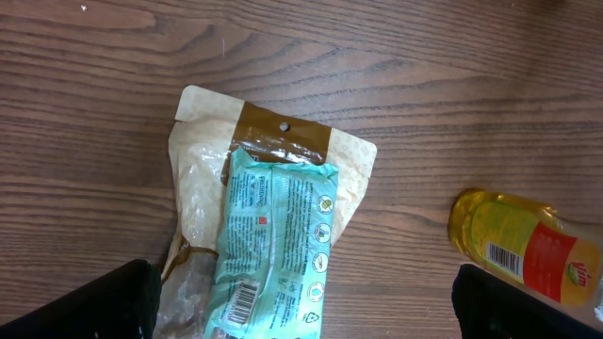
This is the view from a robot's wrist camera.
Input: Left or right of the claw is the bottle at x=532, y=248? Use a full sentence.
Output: Relative to the gripper, the bottle at x=532, y=248 is on the right.
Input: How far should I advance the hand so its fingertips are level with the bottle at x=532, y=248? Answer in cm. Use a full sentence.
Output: In the gripper's forward direction, the gap from the tips to the bottle at x=532, y=248 measures 9cm.
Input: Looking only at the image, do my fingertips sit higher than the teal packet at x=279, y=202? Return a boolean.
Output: False.
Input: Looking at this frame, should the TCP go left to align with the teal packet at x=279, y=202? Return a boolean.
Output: true
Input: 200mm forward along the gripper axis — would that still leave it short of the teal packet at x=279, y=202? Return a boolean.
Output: false
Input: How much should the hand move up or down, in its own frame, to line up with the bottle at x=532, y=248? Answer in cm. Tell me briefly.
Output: Shift 7cm down.
